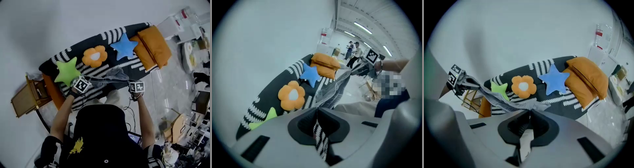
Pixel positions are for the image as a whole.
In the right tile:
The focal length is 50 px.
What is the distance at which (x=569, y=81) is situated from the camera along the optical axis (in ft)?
1.657

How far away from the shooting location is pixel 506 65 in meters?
0.580

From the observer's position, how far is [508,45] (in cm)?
41.5

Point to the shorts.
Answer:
[506, 104]

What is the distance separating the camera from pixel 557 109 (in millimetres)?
465

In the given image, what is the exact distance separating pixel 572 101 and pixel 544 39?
75.3 cm

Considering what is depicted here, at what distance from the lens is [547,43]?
442 mm

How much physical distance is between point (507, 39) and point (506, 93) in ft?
2.389

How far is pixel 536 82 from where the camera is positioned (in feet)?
2.332

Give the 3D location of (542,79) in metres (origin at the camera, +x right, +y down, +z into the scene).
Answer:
(0.151, -0.059, 0.588)

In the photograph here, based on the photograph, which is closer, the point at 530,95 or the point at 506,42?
the point at 506,42

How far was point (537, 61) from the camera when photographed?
59.7cm

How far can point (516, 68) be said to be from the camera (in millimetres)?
625

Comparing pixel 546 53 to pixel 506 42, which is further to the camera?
pixel 546 53

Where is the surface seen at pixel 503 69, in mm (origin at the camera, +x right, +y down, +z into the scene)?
(-356, -199, 610)

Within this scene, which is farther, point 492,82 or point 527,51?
point 492,82

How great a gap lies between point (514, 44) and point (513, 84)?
47.3 centimetres

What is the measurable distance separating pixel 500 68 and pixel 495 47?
0.271 m
